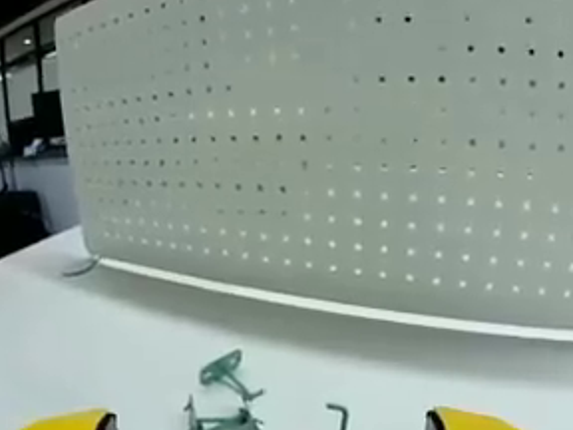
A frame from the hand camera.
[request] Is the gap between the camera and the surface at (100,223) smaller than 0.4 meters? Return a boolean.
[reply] False
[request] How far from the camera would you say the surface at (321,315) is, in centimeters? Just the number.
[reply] 42.4
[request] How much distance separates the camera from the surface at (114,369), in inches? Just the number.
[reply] 13.4
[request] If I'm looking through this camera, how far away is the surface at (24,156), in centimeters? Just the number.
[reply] 246.5
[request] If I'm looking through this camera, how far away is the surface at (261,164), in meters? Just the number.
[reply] 0.417
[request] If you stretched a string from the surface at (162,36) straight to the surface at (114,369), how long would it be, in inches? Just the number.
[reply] 13.7
